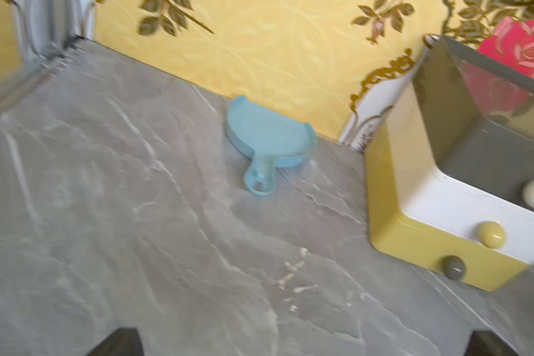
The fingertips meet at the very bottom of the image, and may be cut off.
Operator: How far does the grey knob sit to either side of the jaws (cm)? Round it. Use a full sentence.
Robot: Relative to the jaws, the side-to-side position of the grey knob is 19 cm right.
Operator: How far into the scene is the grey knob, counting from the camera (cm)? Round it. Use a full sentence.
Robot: In camera coordinates, the grey knob has a depth of 43 cm.
